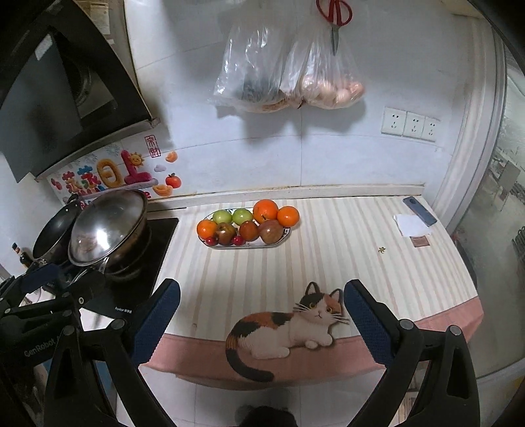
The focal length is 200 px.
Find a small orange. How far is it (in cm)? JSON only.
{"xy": [287, 215], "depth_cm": 54.4}
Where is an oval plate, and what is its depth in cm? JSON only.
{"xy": [258, 243], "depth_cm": 56.1}
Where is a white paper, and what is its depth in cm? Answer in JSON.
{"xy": [410, 226], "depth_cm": 55.2}
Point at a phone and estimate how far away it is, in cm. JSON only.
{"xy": [410, 202], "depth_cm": 62.8}
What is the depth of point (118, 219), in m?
0.457
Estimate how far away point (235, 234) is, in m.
0.547
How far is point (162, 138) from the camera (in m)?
0.538
